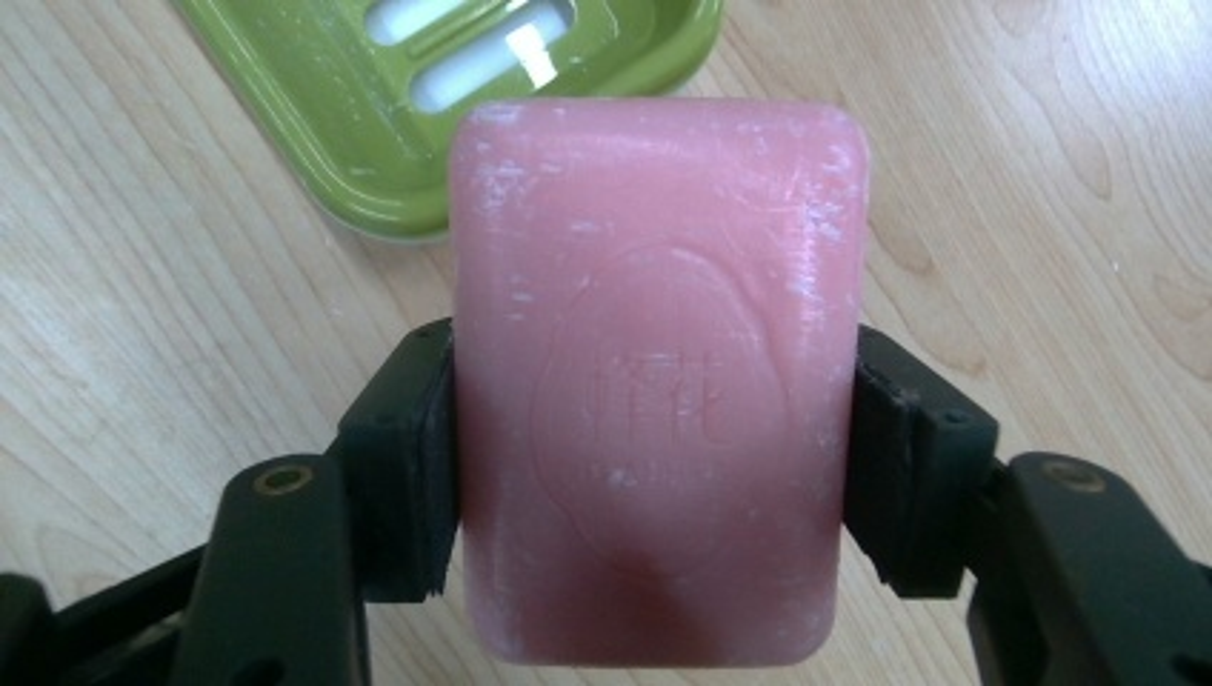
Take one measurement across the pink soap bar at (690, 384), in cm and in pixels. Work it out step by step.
True span ≈ 4.8 cm
Edges: (455, 384), (850, 384)
Span in pixels = 850 - 455 = 395 px
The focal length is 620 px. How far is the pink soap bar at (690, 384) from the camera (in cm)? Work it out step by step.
Distance from the camera = focal length × true span / span in pixels = 620 × 4.8 / 395 = 7.5 cm
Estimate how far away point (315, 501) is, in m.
0.06
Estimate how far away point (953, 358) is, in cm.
16.3
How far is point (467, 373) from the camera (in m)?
0.07
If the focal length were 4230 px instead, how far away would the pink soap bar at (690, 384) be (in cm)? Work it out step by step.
Distance from the camera = focal length × true span / span in pixels = 4230 × 4.8 / 395 = 51.4 cm
